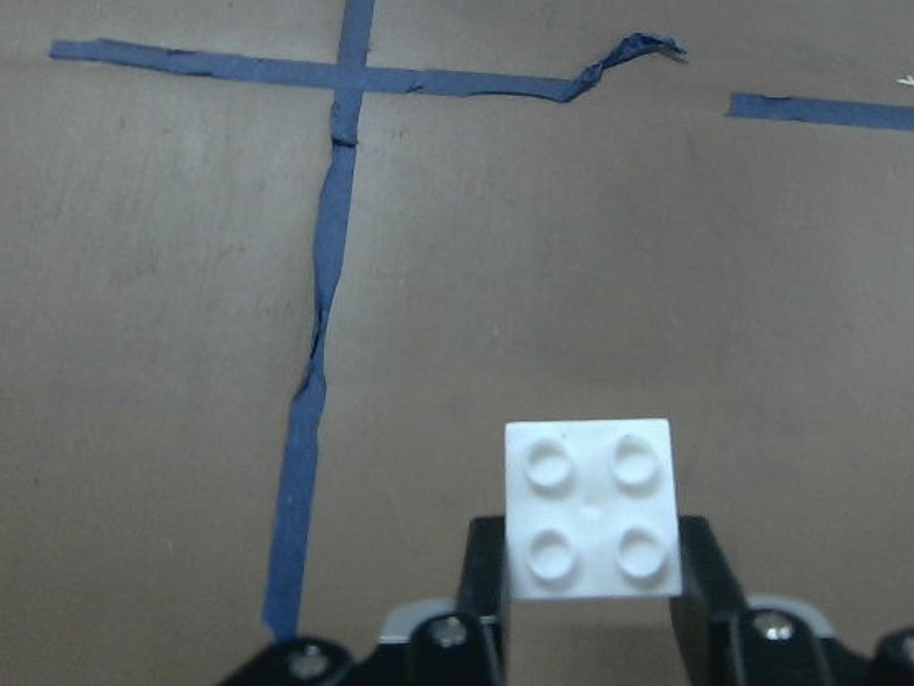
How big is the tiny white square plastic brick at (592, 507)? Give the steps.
Physical size ≈ 3.1 cm
Edges: (591, 422), (594, 597)
Size in the image = √((594 − 591)² + (597 − 422)²) = 175 px
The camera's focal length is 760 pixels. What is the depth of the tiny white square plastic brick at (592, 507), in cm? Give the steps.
Depth = focal length × physical size / size in the image = 760 × 3.1 / 175 = 13.5 cm
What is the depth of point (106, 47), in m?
0.264
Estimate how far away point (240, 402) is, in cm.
22.7
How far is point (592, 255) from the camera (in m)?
0.252
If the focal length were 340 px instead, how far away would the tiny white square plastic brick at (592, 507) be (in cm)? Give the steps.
Depth = focal length × physical size / size in the image = 340 × 3.1 / 175 = 6.0 cm
